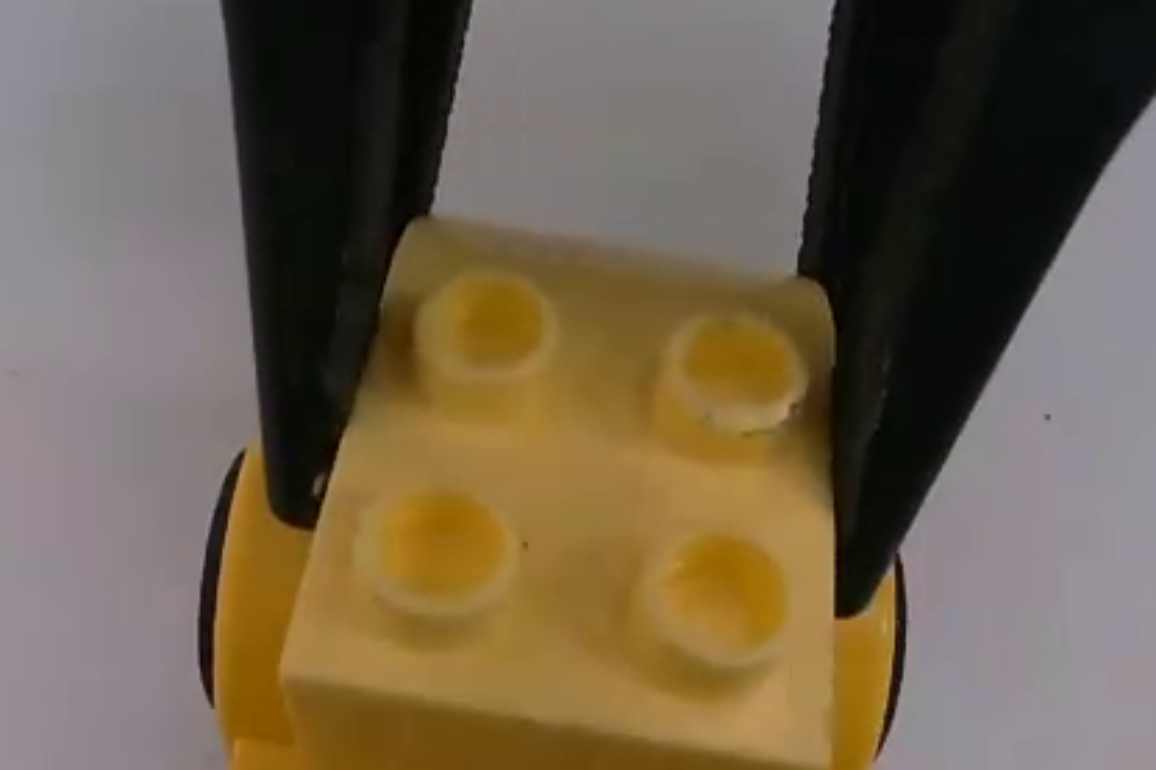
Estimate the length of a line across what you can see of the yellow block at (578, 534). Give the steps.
True size ≈ 3.5 cm
Opposite edges: (328, 493), (833, 576)
Size in the image = sqrt((833 - 328)^2 + (576 - 493)^2) = 512 px
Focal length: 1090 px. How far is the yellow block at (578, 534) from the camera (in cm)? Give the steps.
Distance = focal length * true size / size in the image = 1090 * 3.5 / 512 = 7.5 cm
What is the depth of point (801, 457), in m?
0.078
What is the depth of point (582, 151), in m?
0.155
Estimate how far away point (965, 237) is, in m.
0.061
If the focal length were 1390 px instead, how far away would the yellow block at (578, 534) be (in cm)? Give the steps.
Distance = focal length * true size / size in the image = 1390 * 3.5 / 512 = 9.5 cm
